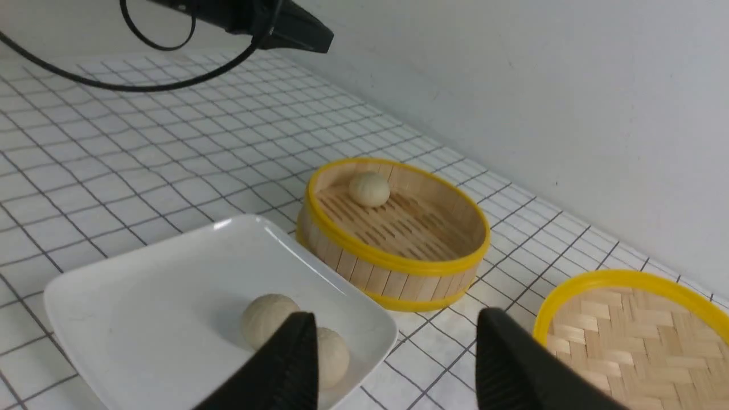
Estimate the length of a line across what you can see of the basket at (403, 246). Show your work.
True span ≈ 22.3 cm
Edge pixels: (316, 171), (470, 284)
Span in the image = √((470 − 316)² + (284 − 171)²) = 191 px
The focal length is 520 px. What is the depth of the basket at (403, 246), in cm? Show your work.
Depth = focal length × true span ÷ span in the image = 520 × 22.3 ÷ 191 = 60.7 cm
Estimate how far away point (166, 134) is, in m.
0.740
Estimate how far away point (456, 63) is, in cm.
89.8
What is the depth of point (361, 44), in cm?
102.6
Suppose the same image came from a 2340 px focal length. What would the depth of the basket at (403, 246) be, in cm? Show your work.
Depth = focal length × true span ÷ span in the image = 2340 × 22.3 ÷ 191 = 273.2 cm
